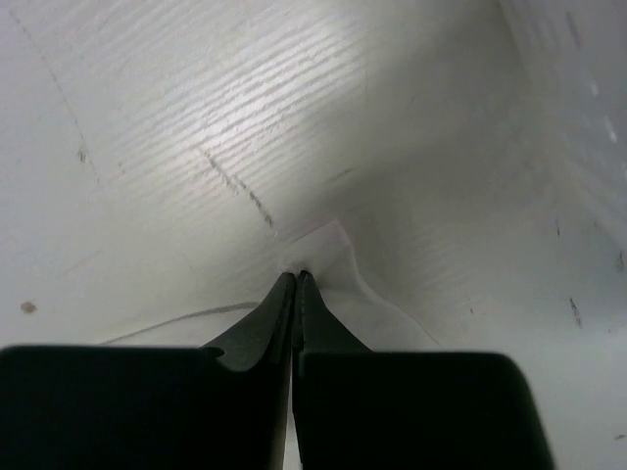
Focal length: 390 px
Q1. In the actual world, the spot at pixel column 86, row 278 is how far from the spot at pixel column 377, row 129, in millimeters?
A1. Straight line: 129mm.

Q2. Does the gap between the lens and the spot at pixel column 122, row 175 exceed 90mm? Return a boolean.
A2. True

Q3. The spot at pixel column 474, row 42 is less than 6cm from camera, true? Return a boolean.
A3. False

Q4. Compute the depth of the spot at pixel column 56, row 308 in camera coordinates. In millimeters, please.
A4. Roughly 160mm.

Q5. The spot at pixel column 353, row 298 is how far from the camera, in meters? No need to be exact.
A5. 0.15m, roughly.

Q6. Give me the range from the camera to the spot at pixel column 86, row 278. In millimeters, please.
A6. 155mm from the camera.

